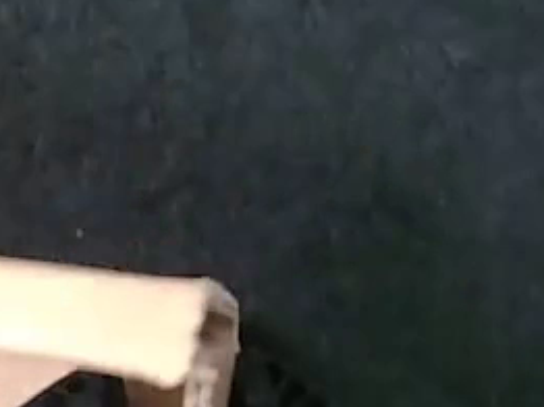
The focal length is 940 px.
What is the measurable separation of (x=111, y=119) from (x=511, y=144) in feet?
0.18

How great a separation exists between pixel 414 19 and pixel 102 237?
0.05 m

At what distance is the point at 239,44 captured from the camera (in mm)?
135

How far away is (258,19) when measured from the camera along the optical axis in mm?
135

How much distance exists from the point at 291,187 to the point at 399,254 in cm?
1.7

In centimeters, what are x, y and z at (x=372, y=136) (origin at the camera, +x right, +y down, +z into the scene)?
(1.4, -0.9, 13.1)

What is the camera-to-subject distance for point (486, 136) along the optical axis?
0.426ft

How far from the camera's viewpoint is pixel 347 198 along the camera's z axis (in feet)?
0.43

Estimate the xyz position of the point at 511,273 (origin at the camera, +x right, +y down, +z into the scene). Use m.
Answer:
(0.032, 0.009, 0.127)

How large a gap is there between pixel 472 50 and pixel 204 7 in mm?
38

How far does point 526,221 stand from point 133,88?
0.06 metres

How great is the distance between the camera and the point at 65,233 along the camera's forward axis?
0.13 metres

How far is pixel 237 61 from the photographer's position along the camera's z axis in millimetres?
134

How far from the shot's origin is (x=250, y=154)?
13.2 cm

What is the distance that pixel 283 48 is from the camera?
134 mm

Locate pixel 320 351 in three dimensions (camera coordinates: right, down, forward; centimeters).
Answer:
(0.7, 2.0, 12.8)

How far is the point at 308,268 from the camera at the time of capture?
0.13 meters
